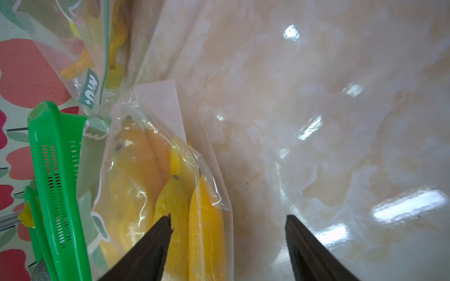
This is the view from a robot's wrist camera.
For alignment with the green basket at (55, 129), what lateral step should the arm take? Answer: left 25.6 centimetres
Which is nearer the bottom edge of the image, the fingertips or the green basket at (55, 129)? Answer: the fingertips
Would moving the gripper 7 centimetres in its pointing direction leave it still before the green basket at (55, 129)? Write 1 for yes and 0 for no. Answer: 1
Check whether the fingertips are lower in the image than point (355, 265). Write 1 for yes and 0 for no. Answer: 0
